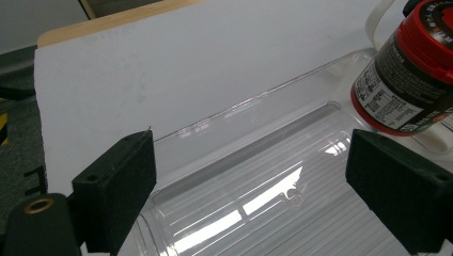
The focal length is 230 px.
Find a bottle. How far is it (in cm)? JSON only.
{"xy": [406, 69], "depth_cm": 14.6}
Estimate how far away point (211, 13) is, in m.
0.41
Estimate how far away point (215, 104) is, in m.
0.30
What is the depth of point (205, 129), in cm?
27.4
